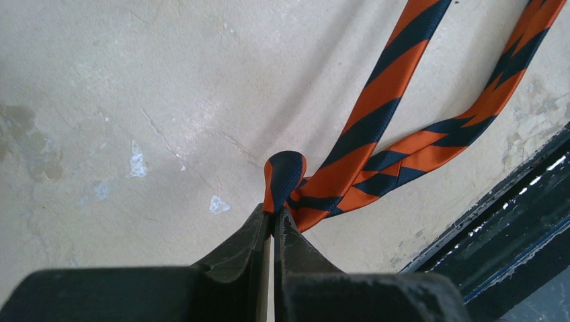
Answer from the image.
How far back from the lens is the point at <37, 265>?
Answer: 244 mm
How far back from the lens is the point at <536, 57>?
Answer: 232 mm
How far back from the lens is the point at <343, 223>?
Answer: 261 mm
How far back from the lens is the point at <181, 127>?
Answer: 220 mm
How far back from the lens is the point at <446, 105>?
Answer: 237 mm
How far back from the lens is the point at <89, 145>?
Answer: 217 mm
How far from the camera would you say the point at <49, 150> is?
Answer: 215 mm
